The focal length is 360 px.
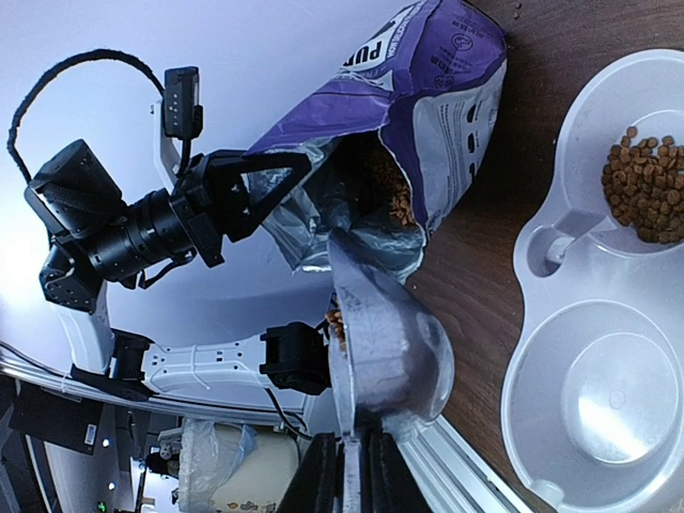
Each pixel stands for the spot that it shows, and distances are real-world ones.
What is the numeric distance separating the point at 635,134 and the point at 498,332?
0.205 metres

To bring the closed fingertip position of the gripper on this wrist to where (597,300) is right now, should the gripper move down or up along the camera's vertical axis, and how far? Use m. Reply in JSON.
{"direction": "up", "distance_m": 0.028}

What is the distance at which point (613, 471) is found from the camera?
0.157 m

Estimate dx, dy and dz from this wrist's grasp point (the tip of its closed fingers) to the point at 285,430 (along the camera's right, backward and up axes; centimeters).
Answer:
(-14.2, -67.1, -35.1)

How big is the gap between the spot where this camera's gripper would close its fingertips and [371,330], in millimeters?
34

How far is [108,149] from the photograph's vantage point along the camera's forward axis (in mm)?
515

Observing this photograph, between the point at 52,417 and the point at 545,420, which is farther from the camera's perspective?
the point at 52,417

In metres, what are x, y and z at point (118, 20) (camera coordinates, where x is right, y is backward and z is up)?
(-0.411, -0.467, 0.420)

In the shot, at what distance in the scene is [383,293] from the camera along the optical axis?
0.352 feet

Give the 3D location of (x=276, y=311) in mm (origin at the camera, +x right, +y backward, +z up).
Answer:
(-139, -700, -113)

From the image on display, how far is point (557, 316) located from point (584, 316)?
1.9 centimetres

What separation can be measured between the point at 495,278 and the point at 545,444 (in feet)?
0.538

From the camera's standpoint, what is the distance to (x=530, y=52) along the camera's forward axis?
1.014 ft

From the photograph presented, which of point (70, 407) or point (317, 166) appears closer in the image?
point (317, 166)

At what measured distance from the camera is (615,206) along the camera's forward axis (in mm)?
202

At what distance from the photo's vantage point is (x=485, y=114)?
0.883 ft

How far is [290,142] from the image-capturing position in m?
0.243

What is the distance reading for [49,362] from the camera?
54.3 centimetres

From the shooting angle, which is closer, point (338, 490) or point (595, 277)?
point (338, 490)

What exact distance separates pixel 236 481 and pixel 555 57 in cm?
83.5

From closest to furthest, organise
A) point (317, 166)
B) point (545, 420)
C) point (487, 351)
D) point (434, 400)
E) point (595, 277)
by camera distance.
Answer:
1. point (434, 400)
2. point (595, 277)
3. point (545, 420)
4. point (317, 166)
5. point (487, 351)

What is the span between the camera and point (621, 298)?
156 millimetres

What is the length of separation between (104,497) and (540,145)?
5.952m

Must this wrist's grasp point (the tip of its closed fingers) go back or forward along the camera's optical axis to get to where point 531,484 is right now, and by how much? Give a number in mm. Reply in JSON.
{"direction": "forward", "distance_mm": 86}

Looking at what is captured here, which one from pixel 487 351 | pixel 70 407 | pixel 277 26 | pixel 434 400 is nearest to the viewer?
pixel 434 400

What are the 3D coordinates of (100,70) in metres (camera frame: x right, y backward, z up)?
(-0.425, -0.470, 0.318)

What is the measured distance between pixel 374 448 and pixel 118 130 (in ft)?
2.115
